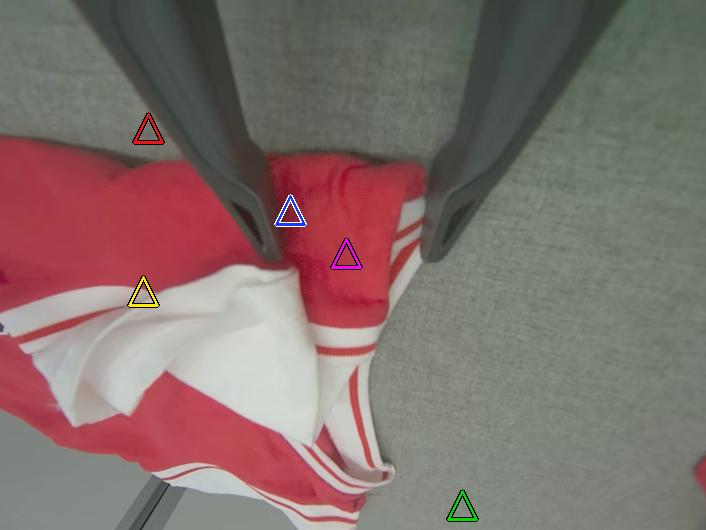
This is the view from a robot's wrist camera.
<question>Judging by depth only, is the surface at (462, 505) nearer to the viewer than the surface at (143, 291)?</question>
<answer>No</answer>
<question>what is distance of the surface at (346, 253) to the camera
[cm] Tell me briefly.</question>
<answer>Estimated at 10.5 cm.</answer>
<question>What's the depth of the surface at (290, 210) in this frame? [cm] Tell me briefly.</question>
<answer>Roughly 10.3 cm from the viewpoint.</answer>
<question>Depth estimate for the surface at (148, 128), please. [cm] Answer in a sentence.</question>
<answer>That's 10.5 cm.</answer>
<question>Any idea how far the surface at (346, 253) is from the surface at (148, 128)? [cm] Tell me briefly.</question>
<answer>7.0 cm or so.</answer>
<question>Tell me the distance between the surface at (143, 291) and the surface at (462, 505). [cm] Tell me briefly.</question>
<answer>About 19.4 cm.</answer>
